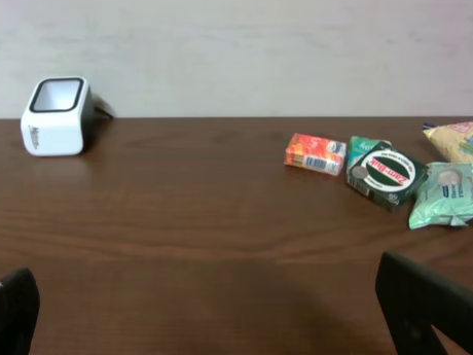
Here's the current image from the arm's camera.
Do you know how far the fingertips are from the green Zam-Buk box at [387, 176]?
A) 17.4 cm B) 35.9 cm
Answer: B)
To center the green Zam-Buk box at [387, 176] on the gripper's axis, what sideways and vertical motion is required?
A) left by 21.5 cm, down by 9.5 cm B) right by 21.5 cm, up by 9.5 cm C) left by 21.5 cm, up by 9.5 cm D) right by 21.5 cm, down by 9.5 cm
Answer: D)
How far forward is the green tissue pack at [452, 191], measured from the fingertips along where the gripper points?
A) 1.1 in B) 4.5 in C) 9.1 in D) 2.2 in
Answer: C)
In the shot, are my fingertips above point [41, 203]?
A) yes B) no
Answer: B)
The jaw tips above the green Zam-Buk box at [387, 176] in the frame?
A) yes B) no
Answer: B)
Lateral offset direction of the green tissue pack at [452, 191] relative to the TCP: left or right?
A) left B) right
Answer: B)
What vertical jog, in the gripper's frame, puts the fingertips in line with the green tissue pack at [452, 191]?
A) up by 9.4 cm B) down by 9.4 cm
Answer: B)
